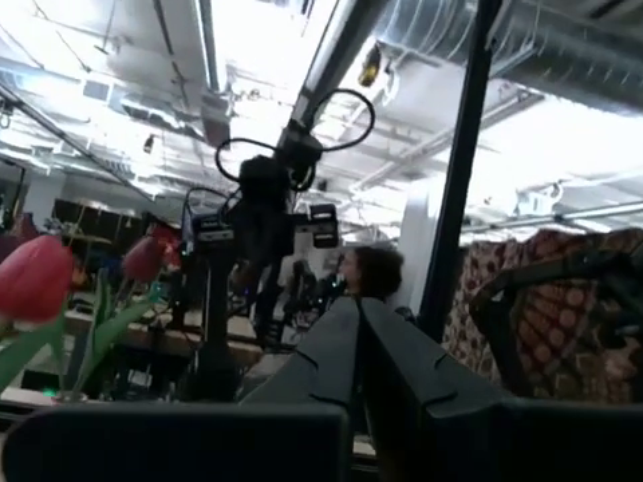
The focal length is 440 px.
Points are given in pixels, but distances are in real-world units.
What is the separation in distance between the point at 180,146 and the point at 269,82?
1.901 metres

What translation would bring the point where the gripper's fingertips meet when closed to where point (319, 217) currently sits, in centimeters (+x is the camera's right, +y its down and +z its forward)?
(-1.3, -4.9, 42.5)

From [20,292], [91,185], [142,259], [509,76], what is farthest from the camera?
[91,185]

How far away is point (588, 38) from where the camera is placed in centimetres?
245.6

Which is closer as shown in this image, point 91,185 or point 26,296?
point 26,296

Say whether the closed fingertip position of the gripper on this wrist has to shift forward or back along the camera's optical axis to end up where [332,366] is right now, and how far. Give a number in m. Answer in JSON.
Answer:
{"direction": "back", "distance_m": 0.041}

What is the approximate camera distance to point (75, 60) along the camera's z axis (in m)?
4.553

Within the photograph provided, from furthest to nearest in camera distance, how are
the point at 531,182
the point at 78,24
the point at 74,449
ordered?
the point at 531,182 > the point at 78,24 > the point at 74,449

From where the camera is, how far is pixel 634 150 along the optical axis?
3801 mm

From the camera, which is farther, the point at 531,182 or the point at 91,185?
the point at 91,185

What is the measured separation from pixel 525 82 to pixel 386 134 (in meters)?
2.340

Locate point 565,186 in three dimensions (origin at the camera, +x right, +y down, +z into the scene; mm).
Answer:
(2559, -568, 4518)

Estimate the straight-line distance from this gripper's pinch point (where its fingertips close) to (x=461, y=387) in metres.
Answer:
0.048

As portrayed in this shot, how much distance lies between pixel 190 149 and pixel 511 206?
3.975 m

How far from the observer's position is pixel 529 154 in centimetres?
422.5

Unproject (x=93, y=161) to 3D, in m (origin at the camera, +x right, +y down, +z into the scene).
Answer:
(-2.823, -0.985, 5.341)

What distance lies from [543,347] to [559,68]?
1646 millimetres

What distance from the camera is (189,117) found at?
5.159 m

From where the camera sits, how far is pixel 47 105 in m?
4.944

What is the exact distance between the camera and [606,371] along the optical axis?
2195mm

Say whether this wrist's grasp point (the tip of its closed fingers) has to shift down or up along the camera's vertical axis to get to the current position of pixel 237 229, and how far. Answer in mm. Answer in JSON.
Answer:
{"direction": "up", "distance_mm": 34}

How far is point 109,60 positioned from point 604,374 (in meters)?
4.990

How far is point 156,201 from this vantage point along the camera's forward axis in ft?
18.163

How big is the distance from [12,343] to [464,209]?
28.58 inches

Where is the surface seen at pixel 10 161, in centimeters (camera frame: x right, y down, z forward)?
(-365.4, -93.5, 504.8)

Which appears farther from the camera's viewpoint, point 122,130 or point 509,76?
point 122,130

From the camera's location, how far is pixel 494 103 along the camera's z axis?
351.6cm
